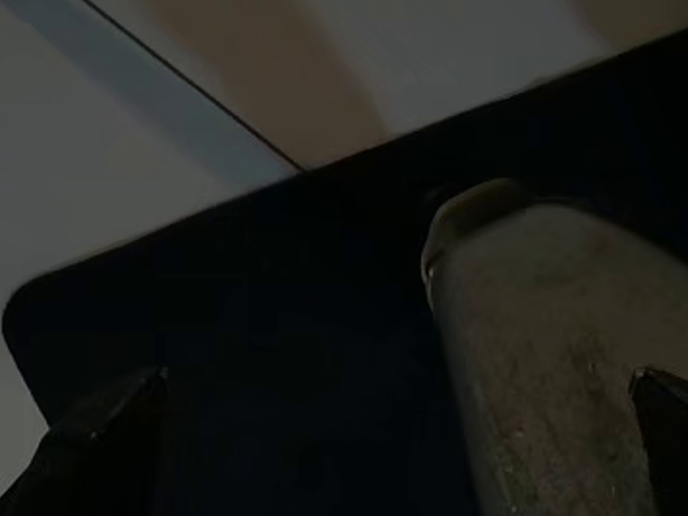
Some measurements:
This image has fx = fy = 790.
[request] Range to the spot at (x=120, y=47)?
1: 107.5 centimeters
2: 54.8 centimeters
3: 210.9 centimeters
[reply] 2
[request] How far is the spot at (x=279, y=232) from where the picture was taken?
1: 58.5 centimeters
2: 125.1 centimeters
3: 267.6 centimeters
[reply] 1
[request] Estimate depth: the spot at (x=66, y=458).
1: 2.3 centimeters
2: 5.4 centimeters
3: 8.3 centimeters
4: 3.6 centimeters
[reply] 3
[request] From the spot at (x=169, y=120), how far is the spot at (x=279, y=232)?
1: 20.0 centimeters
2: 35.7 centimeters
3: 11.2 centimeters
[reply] 3
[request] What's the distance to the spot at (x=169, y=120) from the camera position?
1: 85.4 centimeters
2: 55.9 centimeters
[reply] 2
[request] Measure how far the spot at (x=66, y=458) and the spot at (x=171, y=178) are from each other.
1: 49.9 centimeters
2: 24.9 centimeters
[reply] 1
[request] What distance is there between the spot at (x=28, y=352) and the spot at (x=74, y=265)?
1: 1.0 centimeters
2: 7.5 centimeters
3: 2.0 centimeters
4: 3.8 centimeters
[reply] 2
